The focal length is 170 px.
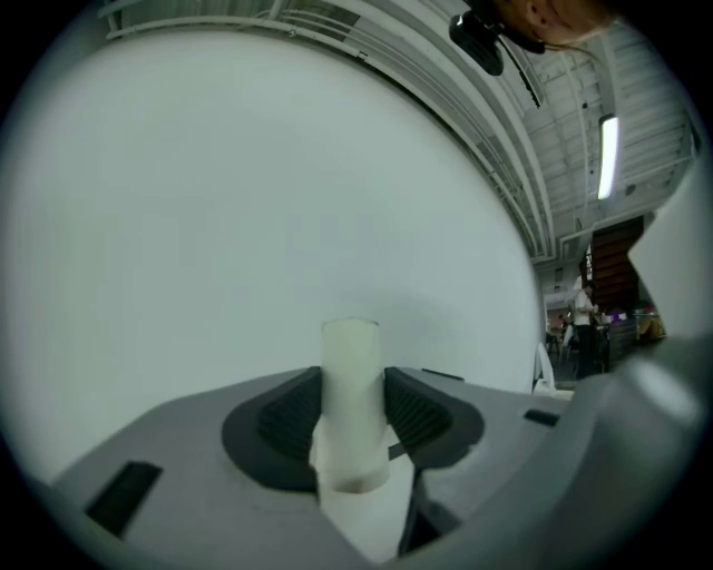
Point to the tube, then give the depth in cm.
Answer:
(351, 395), 9.6 cm

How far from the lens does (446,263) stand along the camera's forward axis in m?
0.428

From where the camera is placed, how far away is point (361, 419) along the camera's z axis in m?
0.092

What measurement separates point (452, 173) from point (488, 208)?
1.589ft

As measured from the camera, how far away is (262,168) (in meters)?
0.220

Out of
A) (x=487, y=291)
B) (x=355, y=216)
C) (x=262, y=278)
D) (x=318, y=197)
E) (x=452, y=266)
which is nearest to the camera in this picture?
(x=262, y=278)

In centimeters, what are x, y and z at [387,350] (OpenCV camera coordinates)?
(5.0, 11.4, 27.1)

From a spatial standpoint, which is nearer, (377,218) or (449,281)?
(377,218)

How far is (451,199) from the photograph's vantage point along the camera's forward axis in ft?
1.851

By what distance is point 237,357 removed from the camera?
164mm

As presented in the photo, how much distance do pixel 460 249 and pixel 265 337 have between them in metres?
0.581

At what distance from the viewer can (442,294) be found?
389 millimetres

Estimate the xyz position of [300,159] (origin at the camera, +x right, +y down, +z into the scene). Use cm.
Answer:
(-10.5, -22.7, 25.9)

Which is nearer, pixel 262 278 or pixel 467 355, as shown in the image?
pixel 262 278

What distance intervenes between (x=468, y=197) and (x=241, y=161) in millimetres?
935

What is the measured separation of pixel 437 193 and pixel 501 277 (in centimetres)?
63.3

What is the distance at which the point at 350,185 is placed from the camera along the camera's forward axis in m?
0.305

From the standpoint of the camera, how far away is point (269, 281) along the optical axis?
0.661ft
